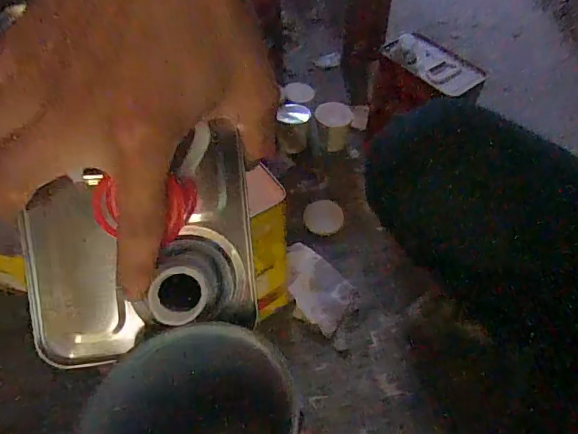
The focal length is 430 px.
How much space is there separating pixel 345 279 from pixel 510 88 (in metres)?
0.415

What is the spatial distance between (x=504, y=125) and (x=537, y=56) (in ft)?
0.389

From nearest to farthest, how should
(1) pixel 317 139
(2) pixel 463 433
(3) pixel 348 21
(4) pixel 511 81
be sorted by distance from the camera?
1. (2) pixel 463 433
2. (4) pixel 511 81
3. (1) pixel 317 139
4. (3) pixel 348 21

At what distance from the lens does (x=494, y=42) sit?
74.8cm

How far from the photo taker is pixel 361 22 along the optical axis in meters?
1.023

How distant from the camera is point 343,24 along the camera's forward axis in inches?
41.71

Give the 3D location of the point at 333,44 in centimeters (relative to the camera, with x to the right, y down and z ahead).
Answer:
(11.1, -43.0, 106.0)

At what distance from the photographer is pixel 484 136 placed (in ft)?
2.300

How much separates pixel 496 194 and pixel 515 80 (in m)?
0.187

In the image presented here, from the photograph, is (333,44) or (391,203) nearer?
(391,203)

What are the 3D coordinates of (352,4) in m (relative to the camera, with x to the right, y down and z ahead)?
(0.147, -0.489, 0.977)

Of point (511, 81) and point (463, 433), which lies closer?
point (463, 433)

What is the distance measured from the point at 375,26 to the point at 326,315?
2.451ft

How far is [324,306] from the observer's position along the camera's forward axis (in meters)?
0.698

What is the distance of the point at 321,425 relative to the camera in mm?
597

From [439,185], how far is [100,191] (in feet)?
2.119

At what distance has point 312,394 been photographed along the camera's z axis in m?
0.623

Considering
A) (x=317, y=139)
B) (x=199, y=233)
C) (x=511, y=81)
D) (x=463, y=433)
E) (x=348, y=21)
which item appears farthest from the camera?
(x=348, y=21)

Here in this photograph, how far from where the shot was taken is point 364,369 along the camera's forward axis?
645 millimetres

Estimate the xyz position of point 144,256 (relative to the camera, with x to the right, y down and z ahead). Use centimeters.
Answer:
(-6.8, 1.8, 20.9)

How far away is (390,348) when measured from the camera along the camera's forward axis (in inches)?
26.07

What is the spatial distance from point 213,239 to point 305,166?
0.654m
